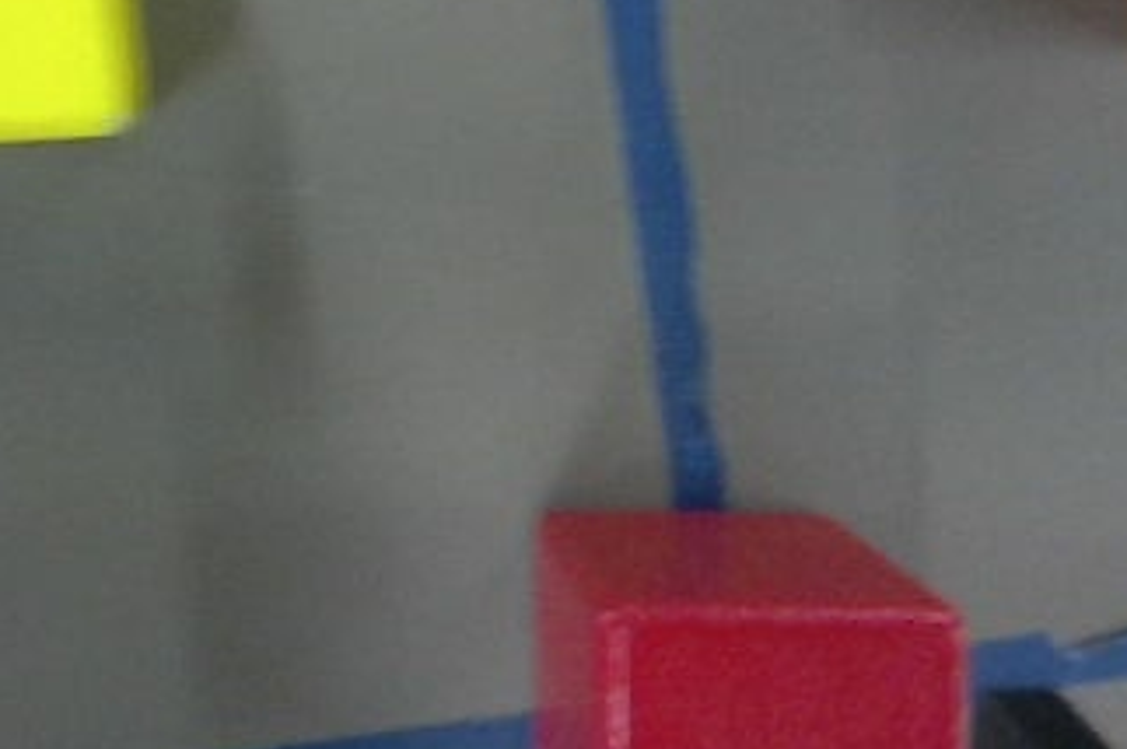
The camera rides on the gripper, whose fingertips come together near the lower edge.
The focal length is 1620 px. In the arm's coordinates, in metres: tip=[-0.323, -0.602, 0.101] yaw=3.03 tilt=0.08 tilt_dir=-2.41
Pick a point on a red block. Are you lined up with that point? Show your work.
Red block: at (750, 684)
Where the gripper would land: (377, 463)
Offset right in the image ≈ 0.045 m
Offset up in the image ≈ -0.017 m
Image right, in the arm's axes = (cos(yaw), sin(yaw)) = (cos(3.03), sin(3.03)) = (-0.994, 0.111)
Image up, in the arm's axes = (-sin(yaw), cos(yaw)) = (-0.111, -0.994)
Move = offset right · image right + offset up · image up = 0.045 · (-0.994, 0.111) + (-0.017) · (-0.111, -0.994) = (-0.043, 0.022) m
Target = tip + move = (-0.323, -0.602) + (-0.043, 0.022) = (-0.366, -0.580) m
Length of the move = √((-0.043)² + 0.022²) = 0.048 m
Lined up (within 0.02 m)? 0.048 ≥ 0.02, so no
